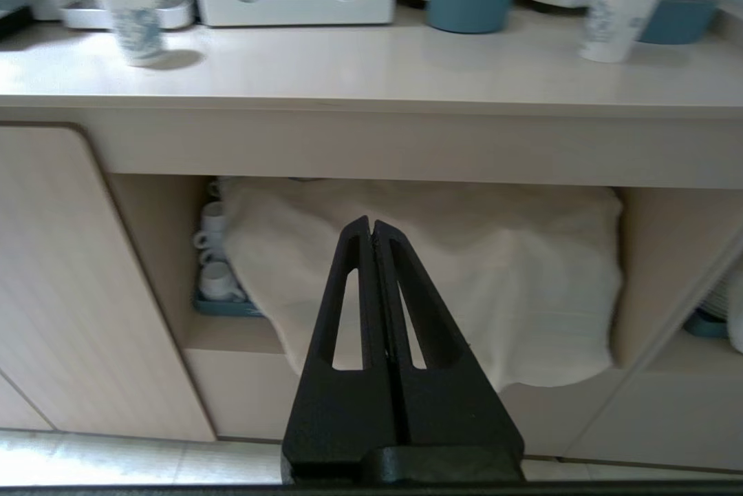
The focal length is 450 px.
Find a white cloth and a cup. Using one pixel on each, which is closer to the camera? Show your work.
White cloth: at (514, 243), depth ≈ 73.7 cm
Cup: at (217, 284), depth ≈ 86.0 cm
Comparison: 73.7 < 86.0
Answer: white cloth
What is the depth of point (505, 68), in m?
0.535
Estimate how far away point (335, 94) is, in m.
0.488
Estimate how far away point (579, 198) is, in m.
0.782
